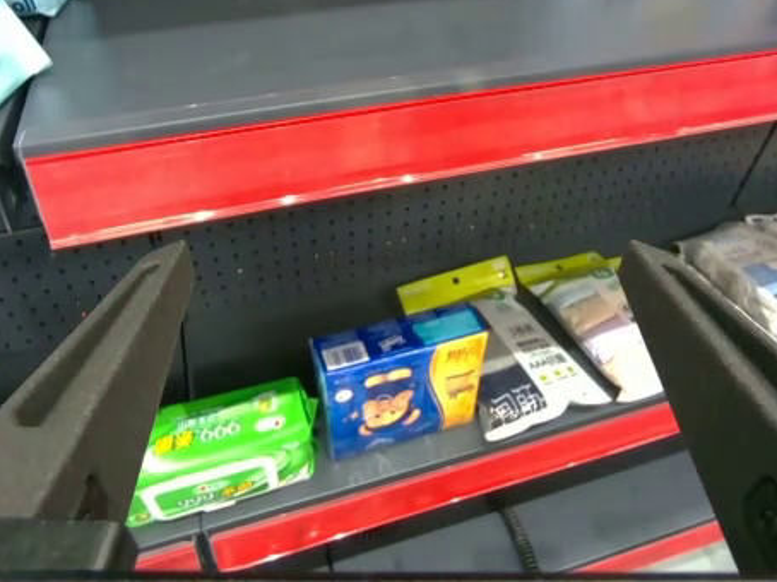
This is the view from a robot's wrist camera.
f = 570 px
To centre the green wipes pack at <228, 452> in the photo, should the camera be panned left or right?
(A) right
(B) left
(B) left
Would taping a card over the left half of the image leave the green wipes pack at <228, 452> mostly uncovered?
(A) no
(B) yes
(A) no
